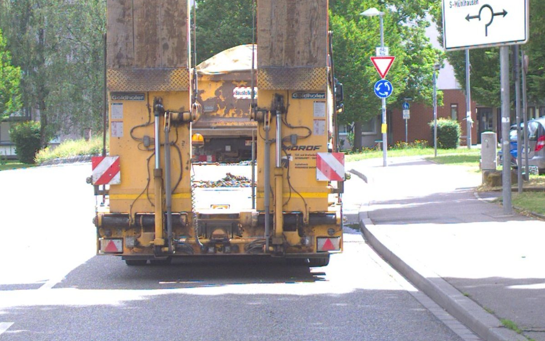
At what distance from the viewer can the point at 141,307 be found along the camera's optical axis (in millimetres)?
13850

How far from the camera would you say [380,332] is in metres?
12.2

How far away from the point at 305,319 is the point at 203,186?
6.10m

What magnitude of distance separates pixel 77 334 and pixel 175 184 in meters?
3.73

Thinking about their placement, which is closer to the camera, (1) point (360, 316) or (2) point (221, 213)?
(1) point (360, 316)

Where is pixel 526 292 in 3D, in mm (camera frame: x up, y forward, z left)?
(-1062, 13778, -2234)

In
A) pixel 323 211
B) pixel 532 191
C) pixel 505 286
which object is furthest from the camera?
pixel 532 191

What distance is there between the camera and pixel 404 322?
12797mm

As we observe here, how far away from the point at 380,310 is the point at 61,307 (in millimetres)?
2806

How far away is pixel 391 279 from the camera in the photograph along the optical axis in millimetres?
16330

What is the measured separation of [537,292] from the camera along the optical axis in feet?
45.0

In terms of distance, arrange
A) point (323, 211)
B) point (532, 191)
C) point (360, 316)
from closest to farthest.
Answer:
point (360, 316) → point (323, 211) → point (532, 191)

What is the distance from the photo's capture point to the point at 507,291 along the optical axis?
45.7ft

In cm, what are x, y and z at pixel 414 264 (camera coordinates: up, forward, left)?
(-102, 1710, -155)

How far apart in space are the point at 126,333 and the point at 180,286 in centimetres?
344

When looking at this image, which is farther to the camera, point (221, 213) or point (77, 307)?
point (221, 213)

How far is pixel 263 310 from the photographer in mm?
13555

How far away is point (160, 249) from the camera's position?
1561cm

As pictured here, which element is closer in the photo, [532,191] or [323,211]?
[323,211]

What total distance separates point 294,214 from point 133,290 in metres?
1.74

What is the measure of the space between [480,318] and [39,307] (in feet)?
13.0

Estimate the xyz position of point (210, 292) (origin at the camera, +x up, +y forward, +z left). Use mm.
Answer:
(-1172, 15132, 595)

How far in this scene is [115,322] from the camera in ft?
41.8
